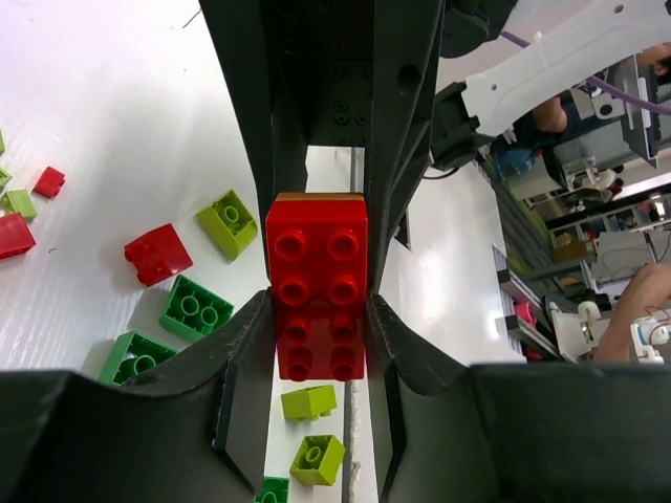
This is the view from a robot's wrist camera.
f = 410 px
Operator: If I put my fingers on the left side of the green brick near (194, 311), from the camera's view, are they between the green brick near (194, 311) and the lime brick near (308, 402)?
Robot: no
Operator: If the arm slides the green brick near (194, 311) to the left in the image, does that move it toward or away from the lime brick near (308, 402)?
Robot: away from
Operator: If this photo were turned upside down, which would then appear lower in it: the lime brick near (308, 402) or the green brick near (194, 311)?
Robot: the green brick
